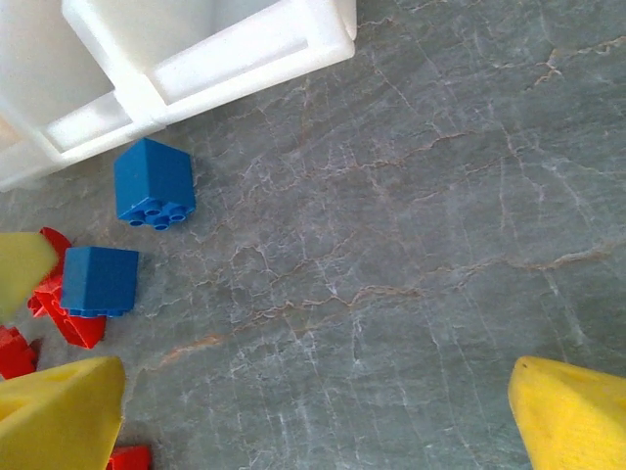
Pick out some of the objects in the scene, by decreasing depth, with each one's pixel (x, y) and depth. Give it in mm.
1. white plastic bin: [80, 79], 286 mm
2. red toy block: [81, 332], 252 mm
3. blue toy block: [97, 281], 231 mm
4. blue toy block: [154, 182], 209 mm
5. yellow toy block: [26, 258], 150 mm

